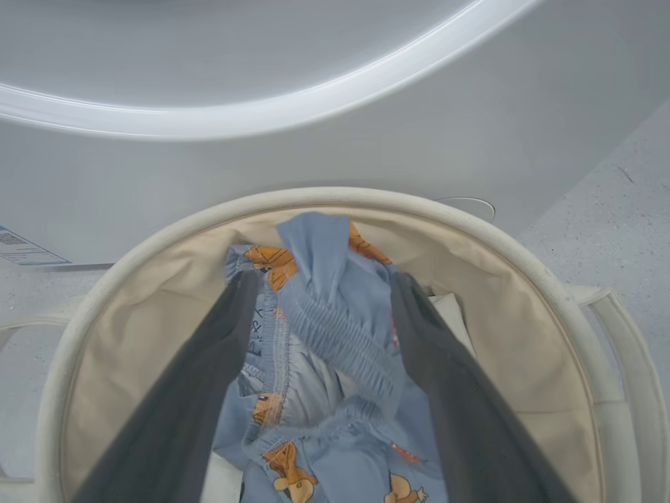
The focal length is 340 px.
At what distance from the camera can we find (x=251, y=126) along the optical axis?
0.739ft

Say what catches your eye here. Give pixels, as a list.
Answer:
- blue clothes [324, 327]

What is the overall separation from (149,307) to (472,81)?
267mm

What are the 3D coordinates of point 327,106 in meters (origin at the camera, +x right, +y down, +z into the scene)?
(-0.004, -0.091, 0.211)

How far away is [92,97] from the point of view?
20.8cm

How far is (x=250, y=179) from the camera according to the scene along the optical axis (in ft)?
0.86

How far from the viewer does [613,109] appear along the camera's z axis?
0.680ft

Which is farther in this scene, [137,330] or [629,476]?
[137,330]

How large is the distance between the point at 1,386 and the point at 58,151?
1.200 feet

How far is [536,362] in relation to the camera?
205 millimetres

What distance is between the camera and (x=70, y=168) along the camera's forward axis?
0.24 m

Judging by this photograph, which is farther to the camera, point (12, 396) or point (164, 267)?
point (12, 396)

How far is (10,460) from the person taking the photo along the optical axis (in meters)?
0.37

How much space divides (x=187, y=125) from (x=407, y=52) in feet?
0.48

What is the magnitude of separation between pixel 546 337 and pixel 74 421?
0.29 m

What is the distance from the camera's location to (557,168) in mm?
265

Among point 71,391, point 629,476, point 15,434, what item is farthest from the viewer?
point 15,434

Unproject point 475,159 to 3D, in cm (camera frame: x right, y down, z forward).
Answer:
(10.5, -6.8, 25.1)
